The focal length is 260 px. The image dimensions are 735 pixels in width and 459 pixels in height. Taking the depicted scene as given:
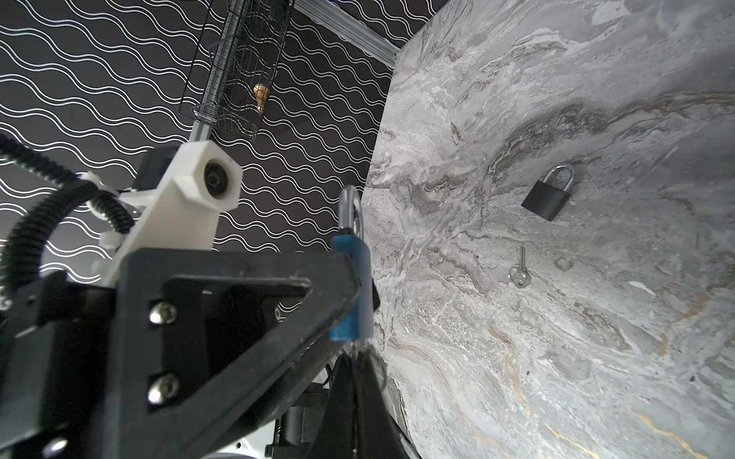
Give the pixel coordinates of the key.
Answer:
(355, 349)

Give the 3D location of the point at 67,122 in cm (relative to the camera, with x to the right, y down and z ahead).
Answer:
(-53.1, -17.5, 47.5)

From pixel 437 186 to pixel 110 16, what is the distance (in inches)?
27.08

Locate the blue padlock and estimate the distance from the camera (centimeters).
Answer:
(352, 254), 9.4 centimeters

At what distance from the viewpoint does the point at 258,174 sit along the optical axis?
0.621m

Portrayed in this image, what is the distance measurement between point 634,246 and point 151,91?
0.757 m

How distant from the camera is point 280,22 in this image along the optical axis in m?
0.573

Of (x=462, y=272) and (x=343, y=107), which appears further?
(x=343, y=107)

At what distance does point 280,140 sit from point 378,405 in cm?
64.7

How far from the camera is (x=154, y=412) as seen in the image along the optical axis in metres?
0.071

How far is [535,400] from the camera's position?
22.4 cm

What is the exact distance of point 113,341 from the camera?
79 millimetres

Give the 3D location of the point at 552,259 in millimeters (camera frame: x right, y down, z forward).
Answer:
(185, 31, 240)

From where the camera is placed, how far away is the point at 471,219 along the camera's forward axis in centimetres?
33.5

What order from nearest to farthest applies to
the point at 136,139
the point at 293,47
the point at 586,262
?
1. the point at 586,262
2. the point at 136,139
3. the point at 293,47

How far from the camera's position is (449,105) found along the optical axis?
0.434 m

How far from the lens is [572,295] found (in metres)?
0.219

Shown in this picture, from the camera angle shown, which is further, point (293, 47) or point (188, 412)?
point (293, 47)

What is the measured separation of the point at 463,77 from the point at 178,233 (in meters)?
0.454
